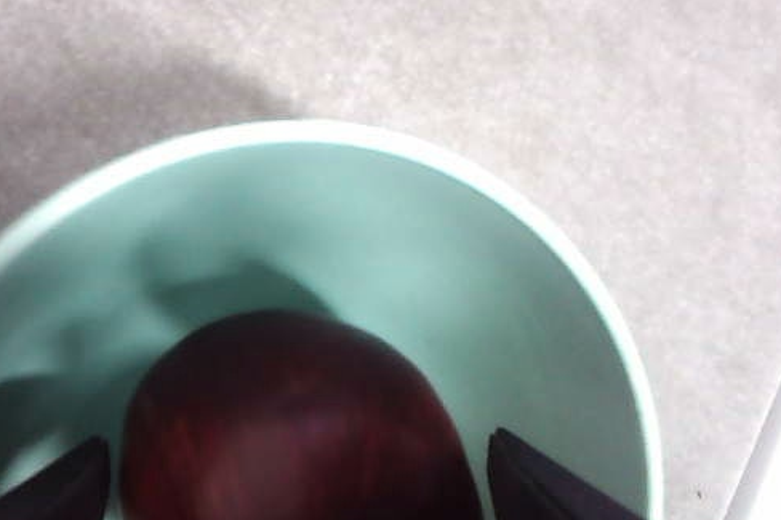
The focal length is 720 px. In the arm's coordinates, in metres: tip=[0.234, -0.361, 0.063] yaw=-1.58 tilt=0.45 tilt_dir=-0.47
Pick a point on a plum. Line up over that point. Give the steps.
Plum: pixel (298, 495)
Where the gripper would land: (307, 453)
Error right in the image ≈ -0.008 m
Error up in the image ≈ 0.001 m
Image right, in the arm's axes = (cos(yaw), sin(yaw)) = (cos(-1.58), sin(-1.58)) = (-0.009, -1.000)
Image up, in the arm's axes = (-sin(yaw), cos(yaw)) = (1.000, -0.009)
Move = error right × image right + error up × image up = -0.008 × (-0.009, -1.000) + 0.001 × (1.000, -0.009) = (0.001, 0.008) m
Goal = tip + move = (0.234, -0.361) + (0.001, 0.008) = (0.235, -0.353) m
Length of the move = √(0.001² + 0.008²) = 0.008 m
Already lined up (within 0.02 m)? 0.008 < 0.02, so yes
